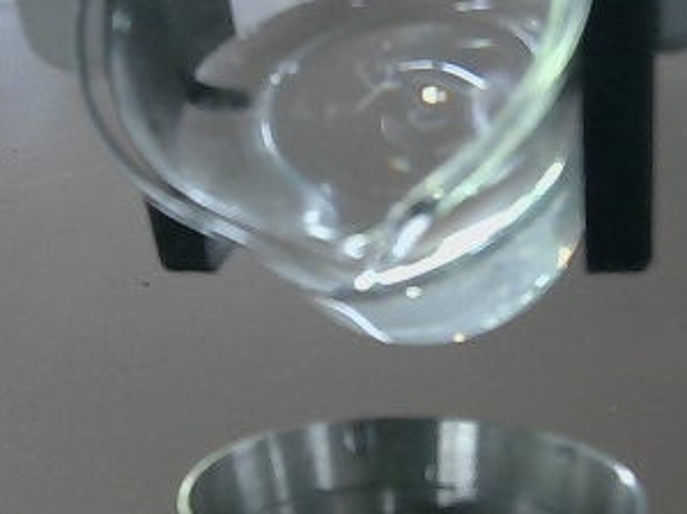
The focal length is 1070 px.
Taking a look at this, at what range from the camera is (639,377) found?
1.225 feet

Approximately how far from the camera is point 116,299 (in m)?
0.445

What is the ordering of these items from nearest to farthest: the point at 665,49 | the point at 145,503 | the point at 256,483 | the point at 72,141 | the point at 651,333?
the point at 665,49 < the point at 256,483 < the point at 145,503 < the point at 651,333 < the point at 72,141

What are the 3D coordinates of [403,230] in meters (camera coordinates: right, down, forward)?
(0.006, -0.003, 0.108)

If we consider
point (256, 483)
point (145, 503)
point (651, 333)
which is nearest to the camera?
point (256, 483)

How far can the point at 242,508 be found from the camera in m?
0.129

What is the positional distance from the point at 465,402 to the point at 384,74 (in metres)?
0.265

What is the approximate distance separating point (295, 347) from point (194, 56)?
0.964ft

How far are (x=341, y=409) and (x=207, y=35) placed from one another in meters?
0.269

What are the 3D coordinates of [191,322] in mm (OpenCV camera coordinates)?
(-61, 26, 426)

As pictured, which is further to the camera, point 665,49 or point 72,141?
point 72,141

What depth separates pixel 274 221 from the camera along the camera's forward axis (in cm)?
11.3

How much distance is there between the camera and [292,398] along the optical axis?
0.380 metres

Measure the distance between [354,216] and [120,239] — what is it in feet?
1.260

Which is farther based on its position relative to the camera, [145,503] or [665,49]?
[145,503]

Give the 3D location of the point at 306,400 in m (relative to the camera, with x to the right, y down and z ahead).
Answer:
(-0.013, 0.051, 0.378)

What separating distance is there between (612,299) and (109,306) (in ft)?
0.664

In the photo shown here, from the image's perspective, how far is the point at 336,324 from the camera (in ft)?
1.365

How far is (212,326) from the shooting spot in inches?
16.59

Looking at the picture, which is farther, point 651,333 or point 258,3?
point 651,333

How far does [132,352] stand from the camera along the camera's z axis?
413 millimetres

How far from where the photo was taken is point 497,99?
112mm

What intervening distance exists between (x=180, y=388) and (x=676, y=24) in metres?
0.308
